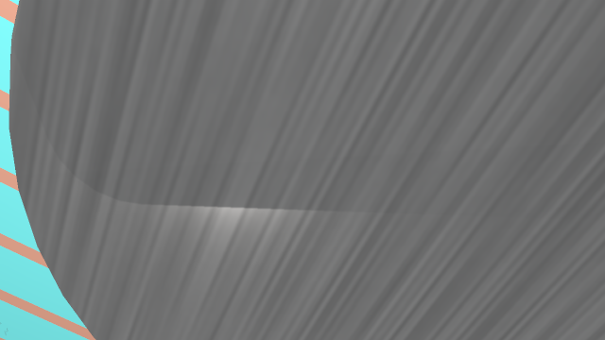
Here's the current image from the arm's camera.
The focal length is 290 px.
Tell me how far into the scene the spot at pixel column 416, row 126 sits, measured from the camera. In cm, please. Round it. About 2 cm
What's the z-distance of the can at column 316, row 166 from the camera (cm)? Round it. About 2 cm
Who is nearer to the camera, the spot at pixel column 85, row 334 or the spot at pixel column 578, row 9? The spot at pixel column 578, row 9
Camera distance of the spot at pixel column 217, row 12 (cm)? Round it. About 2 cm
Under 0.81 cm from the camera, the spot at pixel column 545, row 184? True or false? False
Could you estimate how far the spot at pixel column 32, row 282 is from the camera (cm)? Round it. About 18 cm
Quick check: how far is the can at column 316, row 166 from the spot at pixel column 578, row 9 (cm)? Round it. About 2 cm
